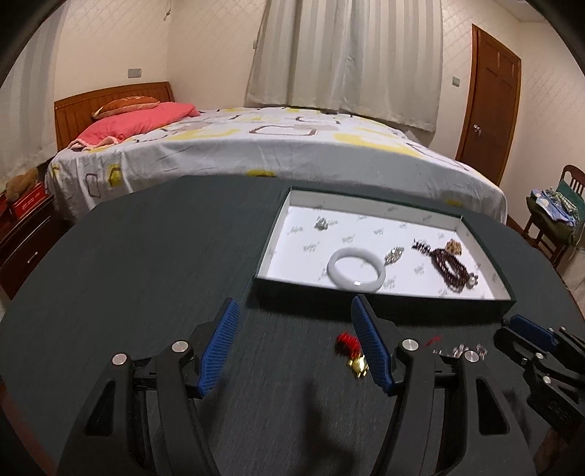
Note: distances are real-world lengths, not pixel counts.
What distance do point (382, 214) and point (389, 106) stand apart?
1.687 metres

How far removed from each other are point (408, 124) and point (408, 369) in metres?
2.064

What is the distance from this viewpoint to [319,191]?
0.354 m

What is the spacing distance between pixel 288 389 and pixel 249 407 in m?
0.034

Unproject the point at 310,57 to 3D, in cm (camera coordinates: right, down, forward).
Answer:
(12.3, -147.8, 130.9)

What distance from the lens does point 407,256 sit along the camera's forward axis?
283 millimetres

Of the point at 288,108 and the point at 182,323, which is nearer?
the point at 182,323

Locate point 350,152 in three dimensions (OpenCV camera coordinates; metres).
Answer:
(0.142, -0.233, 0.523)

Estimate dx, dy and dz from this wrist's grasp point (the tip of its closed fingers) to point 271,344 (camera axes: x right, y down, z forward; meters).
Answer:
(-0.020, 0.051, 0.048)

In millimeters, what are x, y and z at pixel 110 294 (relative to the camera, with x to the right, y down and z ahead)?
(-220, 60, 195)

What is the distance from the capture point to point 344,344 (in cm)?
17.7

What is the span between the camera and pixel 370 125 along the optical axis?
1.178 metres

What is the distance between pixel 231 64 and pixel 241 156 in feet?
5.436

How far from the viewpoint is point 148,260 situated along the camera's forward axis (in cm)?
25.0

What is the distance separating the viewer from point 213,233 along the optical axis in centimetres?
30.9

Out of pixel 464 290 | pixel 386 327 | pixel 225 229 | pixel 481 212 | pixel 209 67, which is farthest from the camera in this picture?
pixel 209 67

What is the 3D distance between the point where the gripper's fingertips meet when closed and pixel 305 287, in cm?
5.9

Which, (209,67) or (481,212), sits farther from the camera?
(209,67)

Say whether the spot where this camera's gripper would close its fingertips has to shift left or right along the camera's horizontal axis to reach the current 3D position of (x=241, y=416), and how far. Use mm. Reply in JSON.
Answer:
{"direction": "left", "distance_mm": 39}

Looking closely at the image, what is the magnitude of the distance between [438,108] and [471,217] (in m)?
1.716

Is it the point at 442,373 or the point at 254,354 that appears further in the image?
the point at 254,354

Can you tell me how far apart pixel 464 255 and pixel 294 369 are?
0.320 m

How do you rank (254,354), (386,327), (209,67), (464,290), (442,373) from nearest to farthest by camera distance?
(442,373) → (386,327) → (254,354) → (464,290) → (209,67)

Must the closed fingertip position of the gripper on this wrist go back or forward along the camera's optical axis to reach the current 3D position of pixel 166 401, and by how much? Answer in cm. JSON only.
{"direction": "back", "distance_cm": 8.5}

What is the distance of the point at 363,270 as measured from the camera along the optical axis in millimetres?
256

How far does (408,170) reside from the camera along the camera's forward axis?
0.518 m

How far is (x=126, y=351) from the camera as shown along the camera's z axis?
0.484 feet
